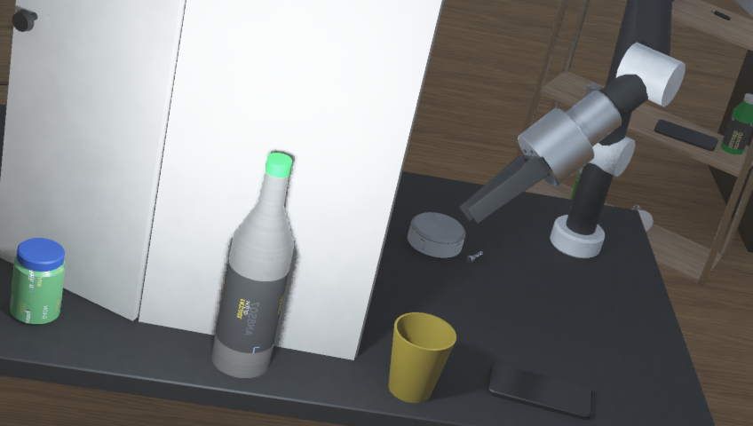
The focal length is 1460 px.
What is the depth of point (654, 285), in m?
2.273
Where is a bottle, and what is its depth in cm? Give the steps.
Position in the image: (256, 280)
Edges: (229, 259), (287, 271)
Apparent span = √((287 - 229)² + (271 - 259)²) = 59 px
True span ≈ 7.3 cm
Distance from the camera = focal length · true span / apparent span = 1460 · 7.3 / 59 = 180.6 cm
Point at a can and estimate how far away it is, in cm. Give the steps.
Position in the image: (436, 235)
Edges: (409, 228), (463, 243)
Apparent span = √((463 - 409)² + (243 - 228)²) = 56 px
True span ≈ 8.4 cm
Distance from the camera = focal length · true span / apparent span = 1460 · 8.4 / 56 = 219.0 cm
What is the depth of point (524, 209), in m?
2.396
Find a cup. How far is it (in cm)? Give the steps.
Position in the image: (418, 355)
Edges: (395, 396), (432, 315)
Apparent span = √((432 - 395)² + (396 - 315)²) = 89 px
True span ≈ 11.5 cm
Distance from the camera = focal length · true span / apparent span = 1460 · 11.5 / 89 = 188.7 cm
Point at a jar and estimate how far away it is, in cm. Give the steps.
Position in the image: (37, 281)
Edges: (33, 324), (42, 238)
Apparent span = √((42 - 33)² + (324 - 238)²) = 86 px
True span ≈ 11.1 cm
Distance from the camera = focal length · true span / apparent span = 1460 · 11.1 / 86 = 188.4 cm
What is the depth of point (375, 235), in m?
1.845
